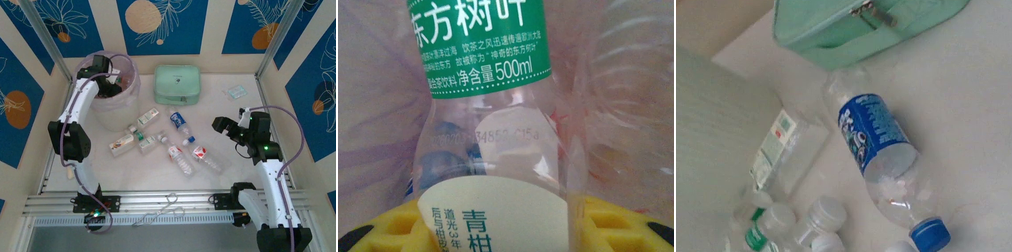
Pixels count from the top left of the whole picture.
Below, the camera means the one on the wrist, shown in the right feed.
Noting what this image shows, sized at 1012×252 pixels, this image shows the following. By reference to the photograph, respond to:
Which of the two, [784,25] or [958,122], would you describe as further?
[784,25]

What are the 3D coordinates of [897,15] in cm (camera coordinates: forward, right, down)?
(36.9, 5.7, -11.5)

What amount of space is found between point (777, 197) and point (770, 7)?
442 mm

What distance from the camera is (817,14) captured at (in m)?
0.412

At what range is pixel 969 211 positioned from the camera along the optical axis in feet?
0.966

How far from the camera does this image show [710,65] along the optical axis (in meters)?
0.453

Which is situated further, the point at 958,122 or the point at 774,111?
the point at 774,111

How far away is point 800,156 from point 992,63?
0.249 meters

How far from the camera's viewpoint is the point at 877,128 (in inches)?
13.24

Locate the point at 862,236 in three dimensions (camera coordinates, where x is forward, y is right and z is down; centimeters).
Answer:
(37.8, 2.0, 12.3)

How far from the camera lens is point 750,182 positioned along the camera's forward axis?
0.494m

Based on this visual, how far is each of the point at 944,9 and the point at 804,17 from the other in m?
0.164

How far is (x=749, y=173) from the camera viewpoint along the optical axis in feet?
1.612

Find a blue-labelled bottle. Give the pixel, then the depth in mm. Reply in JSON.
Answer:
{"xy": [875, 134], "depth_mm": 332}

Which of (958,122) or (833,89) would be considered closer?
(958,122)

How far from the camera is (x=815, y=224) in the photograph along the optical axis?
0.374m

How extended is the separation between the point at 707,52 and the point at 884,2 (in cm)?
66.1

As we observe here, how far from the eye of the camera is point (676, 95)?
0.414 meters
